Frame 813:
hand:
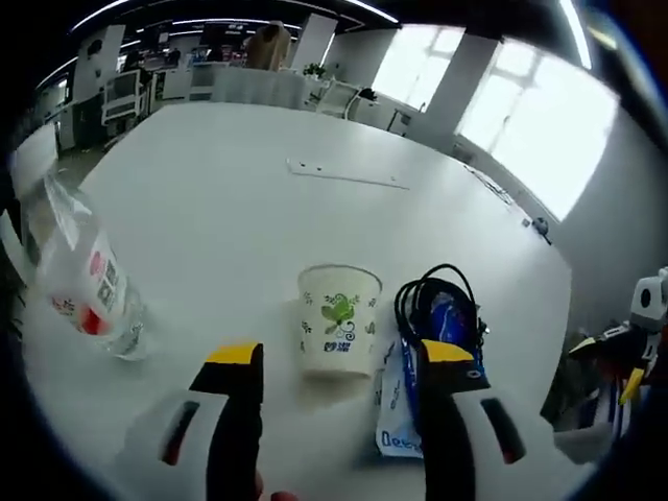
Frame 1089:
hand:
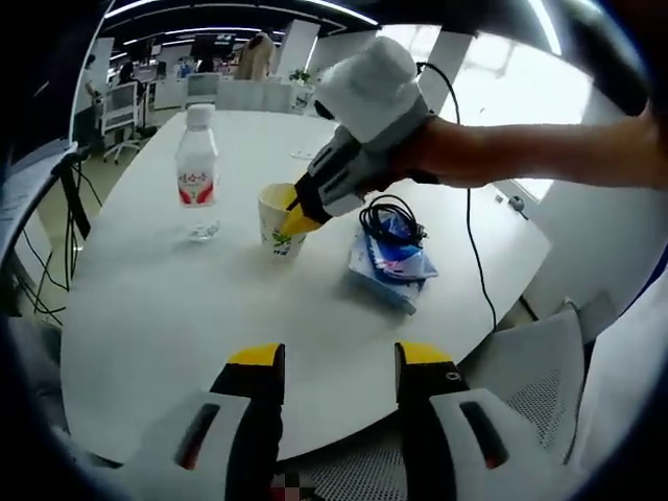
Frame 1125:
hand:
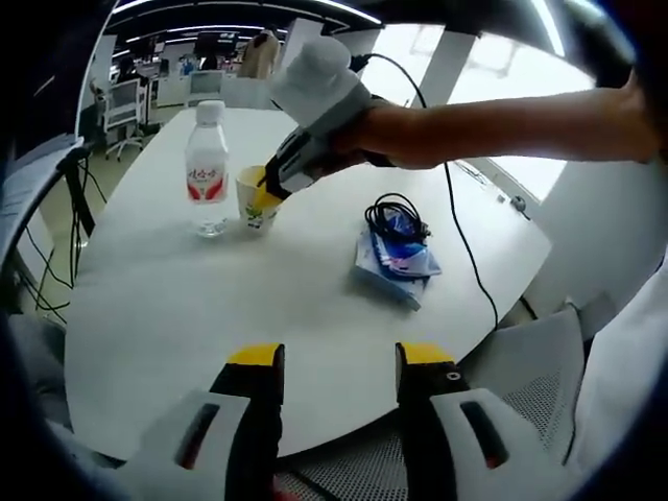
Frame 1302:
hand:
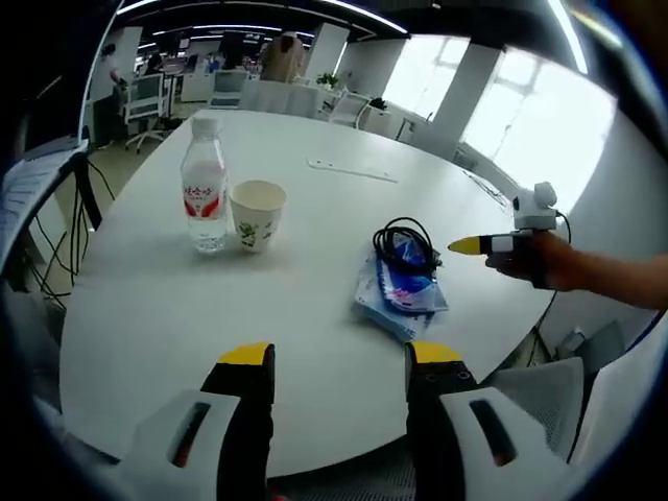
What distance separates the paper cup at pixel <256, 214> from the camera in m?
0.237
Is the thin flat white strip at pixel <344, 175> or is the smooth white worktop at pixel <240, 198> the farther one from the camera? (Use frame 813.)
thin flat white strip
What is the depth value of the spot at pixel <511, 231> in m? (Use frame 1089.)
0.783
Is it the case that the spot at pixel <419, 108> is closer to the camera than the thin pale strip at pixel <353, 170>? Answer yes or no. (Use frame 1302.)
no
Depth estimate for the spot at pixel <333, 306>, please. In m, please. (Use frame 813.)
0.149
